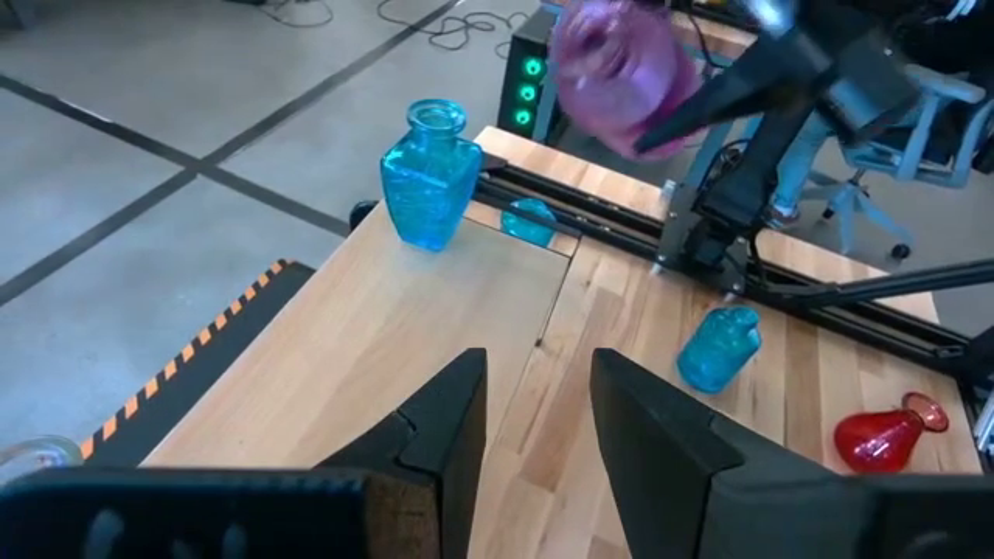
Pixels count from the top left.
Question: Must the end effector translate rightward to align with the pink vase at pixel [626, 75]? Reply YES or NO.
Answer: YES.

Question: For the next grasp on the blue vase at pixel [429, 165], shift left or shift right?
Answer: For the blue vase at pixel [429, 165], it's left.

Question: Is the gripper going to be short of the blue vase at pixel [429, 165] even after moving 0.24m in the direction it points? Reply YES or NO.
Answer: YES.

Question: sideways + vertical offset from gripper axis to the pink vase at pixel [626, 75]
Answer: Shift 4.4cm to the right and 6.6cm up.

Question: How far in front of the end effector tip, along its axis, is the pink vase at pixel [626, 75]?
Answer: Around 13.7cm to go.

